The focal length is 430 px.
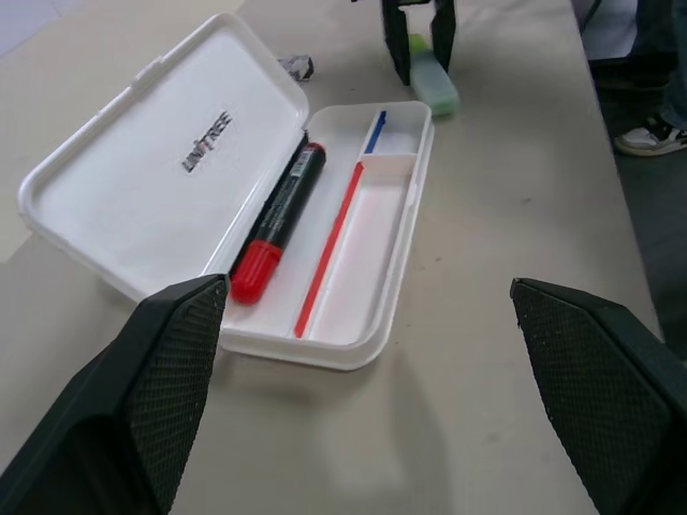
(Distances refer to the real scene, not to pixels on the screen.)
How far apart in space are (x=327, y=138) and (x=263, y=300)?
13.5 cm

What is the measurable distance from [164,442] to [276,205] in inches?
7.49

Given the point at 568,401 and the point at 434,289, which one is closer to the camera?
the point at 568,401

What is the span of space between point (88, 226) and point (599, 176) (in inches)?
9.98

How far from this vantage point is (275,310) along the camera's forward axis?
21.6 cm

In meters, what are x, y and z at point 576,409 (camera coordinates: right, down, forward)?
(0.042, 0.027, 0.075)

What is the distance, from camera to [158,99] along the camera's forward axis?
0.681 feet

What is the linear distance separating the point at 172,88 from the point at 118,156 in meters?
0.05

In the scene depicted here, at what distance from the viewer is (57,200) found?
170 mm

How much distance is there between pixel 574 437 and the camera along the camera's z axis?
0.247ft

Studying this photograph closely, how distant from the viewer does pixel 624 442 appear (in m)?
0.06

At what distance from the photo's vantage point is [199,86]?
8.98 inches

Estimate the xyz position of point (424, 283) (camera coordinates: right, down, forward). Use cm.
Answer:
(3.9, 1.2, 20.5)

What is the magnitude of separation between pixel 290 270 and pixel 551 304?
0.535ft

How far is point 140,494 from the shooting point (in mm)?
62

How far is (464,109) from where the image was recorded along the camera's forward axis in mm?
290

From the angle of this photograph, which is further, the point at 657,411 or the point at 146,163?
the point at 146,163

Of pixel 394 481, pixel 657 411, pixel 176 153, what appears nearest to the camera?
pixel 657 411

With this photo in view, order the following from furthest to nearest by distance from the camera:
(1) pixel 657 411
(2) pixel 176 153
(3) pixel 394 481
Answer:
1. (2) pixel 176 153
2. (3) pixel 394 481
3. (1) pixel 657 411

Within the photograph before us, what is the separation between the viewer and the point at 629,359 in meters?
0.06

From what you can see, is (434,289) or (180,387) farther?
(434,289)

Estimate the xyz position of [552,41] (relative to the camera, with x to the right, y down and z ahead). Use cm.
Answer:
(16.3, -17.0, 32.6)

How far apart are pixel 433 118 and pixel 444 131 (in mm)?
17
